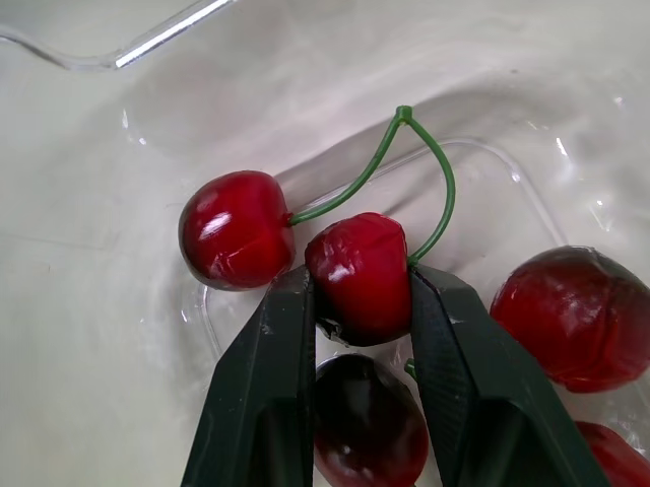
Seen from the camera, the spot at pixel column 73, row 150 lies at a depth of 14.1 cm.
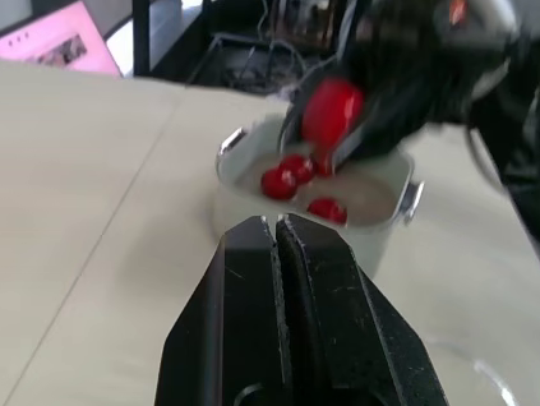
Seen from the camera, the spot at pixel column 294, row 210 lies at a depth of 41.4 cm.
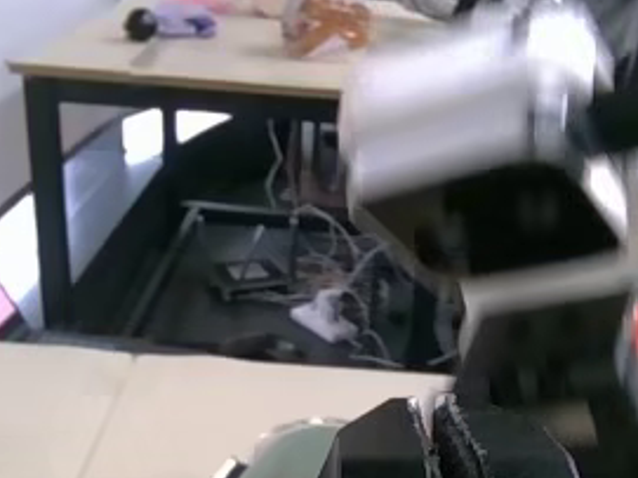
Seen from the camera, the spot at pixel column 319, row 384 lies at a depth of 67.2 cm.
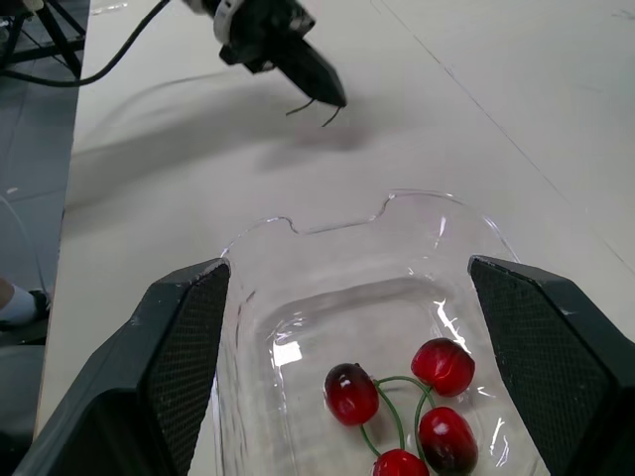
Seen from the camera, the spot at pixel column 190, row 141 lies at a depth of 36.3 cm.
